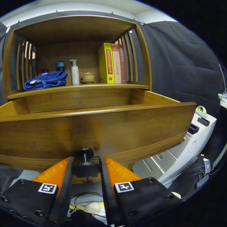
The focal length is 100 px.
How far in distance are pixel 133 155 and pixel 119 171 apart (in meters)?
0.088

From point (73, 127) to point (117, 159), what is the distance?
103mm

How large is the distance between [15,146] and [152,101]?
394mm

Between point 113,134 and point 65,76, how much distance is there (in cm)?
45.1

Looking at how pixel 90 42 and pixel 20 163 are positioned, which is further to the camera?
pixel 90 42

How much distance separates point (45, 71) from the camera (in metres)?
0.491

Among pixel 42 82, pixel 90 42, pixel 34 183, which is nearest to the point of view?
pixel 34 183

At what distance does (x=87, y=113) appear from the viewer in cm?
12.0

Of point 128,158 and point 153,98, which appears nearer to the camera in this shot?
point 128,158

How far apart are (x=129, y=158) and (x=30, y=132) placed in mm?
173

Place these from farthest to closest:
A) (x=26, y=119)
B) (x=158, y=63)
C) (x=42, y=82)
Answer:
(x=158, y=63) → (x=42, y=82) → (x=26, y=119)

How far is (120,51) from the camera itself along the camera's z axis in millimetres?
487

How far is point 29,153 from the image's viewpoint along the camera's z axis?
112 millimetres

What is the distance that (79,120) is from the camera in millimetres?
119

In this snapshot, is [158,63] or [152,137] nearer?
[152,137]

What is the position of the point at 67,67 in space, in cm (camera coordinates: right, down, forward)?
(-28.2, -35.8, 56.9)

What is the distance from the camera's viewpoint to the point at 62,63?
0.504 meters

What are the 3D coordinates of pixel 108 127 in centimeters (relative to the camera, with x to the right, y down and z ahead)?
(-0.6, 2.1, 13.7)

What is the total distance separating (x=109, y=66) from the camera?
493mm

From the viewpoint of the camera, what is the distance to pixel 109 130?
14.0 cm

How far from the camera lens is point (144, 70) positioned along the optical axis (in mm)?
383

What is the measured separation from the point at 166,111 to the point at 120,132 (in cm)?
9.4

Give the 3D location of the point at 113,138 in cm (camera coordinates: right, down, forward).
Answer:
(0.2, 4.1, 14.8)
